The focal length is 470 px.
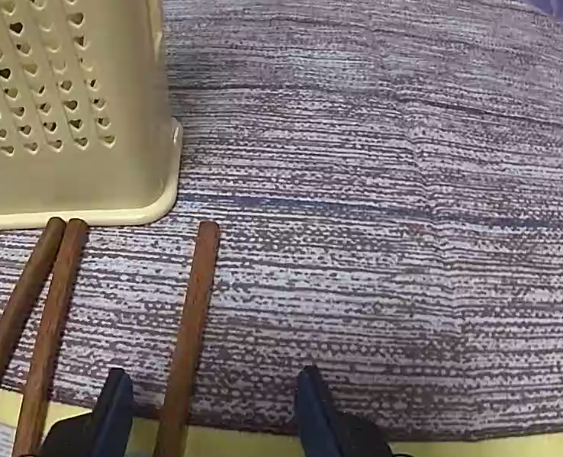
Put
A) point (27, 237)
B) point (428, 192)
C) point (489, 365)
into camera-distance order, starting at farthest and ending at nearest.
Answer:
point (428, 192), point (27, 237), point (489, 365)

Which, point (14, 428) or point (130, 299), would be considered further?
point (130, 299)

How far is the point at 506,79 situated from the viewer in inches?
9.85

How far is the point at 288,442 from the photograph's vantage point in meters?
0.117

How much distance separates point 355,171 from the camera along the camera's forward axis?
187mm

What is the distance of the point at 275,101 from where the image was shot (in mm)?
215

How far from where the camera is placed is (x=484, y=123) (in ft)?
0.710

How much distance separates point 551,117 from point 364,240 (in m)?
0.153

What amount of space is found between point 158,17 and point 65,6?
1.63 inches

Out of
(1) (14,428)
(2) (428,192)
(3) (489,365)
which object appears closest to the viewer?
(1) (14,428)

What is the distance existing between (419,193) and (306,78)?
0.294 ft

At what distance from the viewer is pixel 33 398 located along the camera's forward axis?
11.4 centimetres

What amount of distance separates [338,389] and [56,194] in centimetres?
11.5

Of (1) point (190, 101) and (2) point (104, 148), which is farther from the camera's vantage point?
(1) point (190, 101)

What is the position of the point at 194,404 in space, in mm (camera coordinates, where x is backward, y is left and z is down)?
(-122, 24, 49)

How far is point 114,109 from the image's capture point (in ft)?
0.422

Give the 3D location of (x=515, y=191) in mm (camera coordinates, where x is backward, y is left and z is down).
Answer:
(-185, -102, -17)

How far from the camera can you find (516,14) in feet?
1.062

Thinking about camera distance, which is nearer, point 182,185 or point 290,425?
point 290,425

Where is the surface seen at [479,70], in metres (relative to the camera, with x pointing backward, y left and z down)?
(-0.253, -0.121, -0.095)

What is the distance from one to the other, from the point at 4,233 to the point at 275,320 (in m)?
0.109

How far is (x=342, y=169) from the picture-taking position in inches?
7.39

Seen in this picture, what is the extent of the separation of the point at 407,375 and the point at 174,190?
0.343ft
